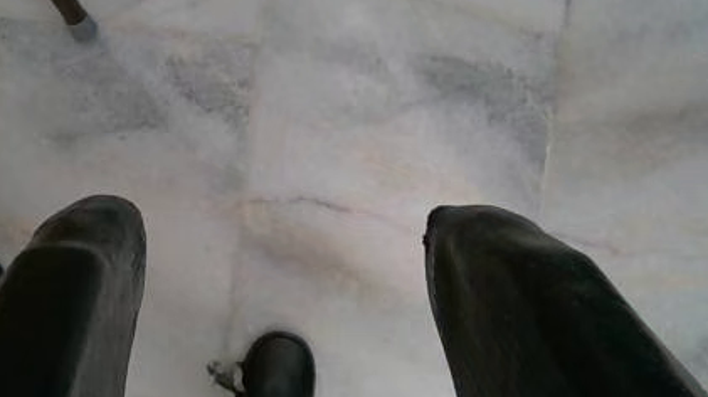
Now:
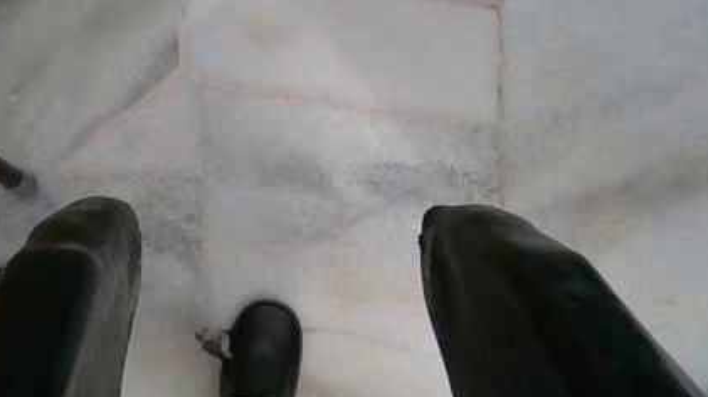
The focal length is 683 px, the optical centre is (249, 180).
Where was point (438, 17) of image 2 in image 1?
out of view
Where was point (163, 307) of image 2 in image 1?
[204, 166]
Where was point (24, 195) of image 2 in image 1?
[82, 39]
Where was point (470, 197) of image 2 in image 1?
[522, 101]
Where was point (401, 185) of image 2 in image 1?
[455, 80]
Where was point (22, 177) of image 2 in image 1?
[85, 18]
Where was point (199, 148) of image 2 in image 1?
[261, 17]
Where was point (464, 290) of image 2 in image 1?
on the gripper
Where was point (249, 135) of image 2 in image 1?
[313, 10]
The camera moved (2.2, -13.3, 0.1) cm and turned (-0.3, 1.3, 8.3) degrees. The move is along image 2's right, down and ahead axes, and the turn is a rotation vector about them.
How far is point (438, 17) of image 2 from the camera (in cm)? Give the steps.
Same point in image 1: out of view, so can't triangulate
Depth ≈ 67.3 cm
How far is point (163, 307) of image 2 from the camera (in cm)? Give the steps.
Same point in image 1: (204, 166)
Lens distortion: small
Without the rotation = (204, 166) rotated by (0.3, -1.3, -8.3) degrees = (187, 170)
Parallax in y = 170 - 307 = -137 px
Pixels from centre = 170 - 180 = -10 px
Depth = (focal length * move down - pixels from centre * move ahead) / parallax = (683 * (-13.3) - (-10) * 0.1) / (-137) = (-9083.9 - (-1)) / (-137) = -9082.9 / (-137) = 66.3 cm
